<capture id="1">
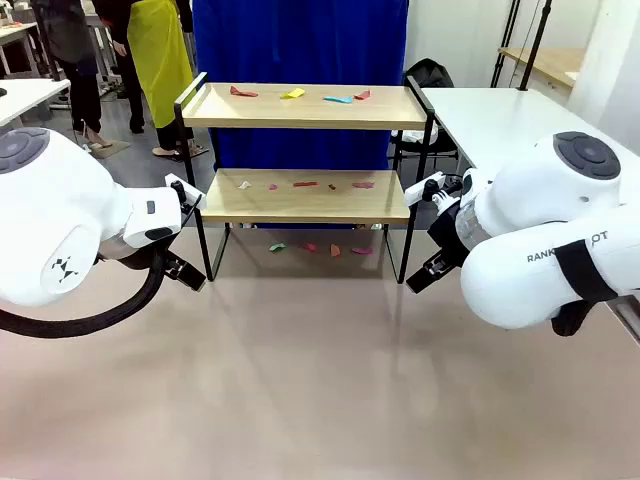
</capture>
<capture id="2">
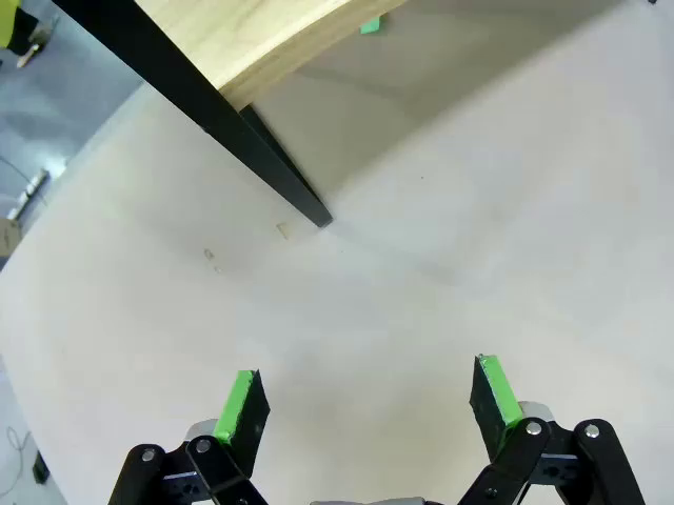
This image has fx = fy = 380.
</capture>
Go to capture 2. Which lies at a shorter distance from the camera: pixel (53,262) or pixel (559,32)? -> pixel (559,32)
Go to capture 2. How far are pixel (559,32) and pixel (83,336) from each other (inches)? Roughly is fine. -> 19
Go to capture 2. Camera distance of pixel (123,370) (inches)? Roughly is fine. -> 11
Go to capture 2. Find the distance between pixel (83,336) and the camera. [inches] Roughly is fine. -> 11
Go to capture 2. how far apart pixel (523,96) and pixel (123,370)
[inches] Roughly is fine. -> 15
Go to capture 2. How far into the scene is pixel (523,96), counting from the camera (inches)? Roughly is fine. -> 9
